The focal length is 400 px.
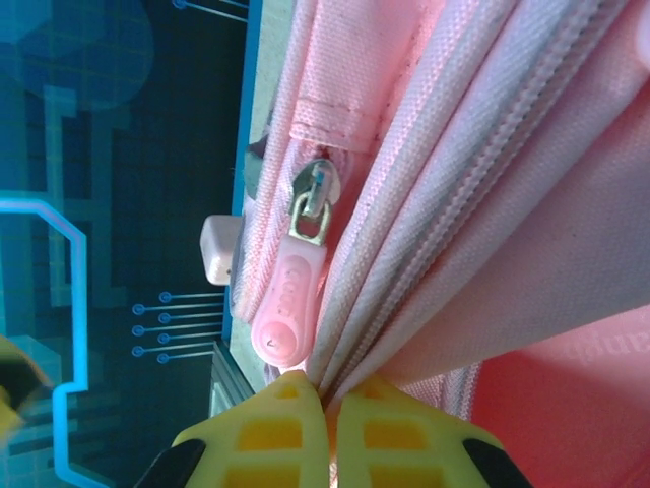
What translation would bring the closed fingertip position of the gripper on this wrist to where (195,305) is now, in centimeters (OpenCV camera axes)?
(-22.1, 6.2, 57.4)

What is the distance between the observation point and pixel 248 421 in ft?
0.23

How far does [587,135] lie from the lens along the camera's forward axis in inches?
2.59

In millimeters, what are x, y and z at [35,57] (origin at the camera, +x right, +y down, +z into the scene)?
(-355, -232, 479)

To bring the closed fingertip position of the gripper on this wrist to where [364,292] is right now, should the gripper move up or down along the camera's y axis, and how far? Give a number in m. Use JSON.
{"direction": "up", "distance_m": 0.026}

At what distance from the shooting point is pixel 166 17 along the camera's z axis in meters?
0.53

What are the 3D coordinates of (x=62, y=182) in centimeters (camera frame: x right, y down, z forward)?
(-35.3, -8.8, 52.7)

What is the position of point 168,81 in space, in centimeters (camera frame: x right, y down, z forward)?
(-22.3, -23.4, 55.6)

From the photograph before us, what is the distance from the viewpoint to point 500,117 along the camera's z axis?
0.209 feet

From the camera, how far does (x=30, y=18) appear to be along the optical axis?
468mm

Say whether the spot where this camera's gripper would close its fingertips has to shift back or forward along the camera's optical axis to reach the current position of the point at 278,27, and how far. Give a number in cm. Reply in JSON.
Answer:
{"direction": "forward", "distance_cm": 37.3}

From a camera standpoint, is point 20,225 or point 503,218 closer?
point 503,218

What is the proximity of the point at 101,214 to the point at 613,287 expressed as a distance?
24.14 inches

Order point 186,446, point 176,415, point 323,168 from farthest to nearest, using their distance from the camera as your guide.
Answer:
point 176,415 > point 323,168 > point 186,446

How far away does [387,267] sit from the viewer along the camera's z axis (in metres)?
0.07

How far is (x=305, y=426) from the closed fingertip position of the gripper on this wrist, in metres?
0.03

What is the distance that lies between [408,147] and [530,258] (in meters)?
0.04

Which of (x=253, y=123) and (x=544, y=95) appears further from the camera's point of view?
(x=253, y=123)

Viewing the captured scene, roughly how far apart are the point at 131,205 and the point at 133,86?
164 millimetres

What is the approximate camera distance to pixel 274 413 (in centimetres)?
7.2

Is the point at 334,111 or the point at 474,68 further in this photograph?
the point at 334,111

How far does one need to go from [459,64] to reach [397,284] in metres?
0.04

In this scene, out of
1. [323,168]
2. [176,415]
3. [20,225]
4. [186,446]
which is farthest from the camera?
[176,415]

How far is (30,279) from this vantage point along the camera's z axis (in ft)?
1.77

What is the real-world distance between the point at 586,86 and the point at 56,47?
608 mm

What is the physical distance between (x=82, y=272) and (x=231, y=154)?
279 mm

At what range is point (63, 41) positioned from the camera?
1.601 ft
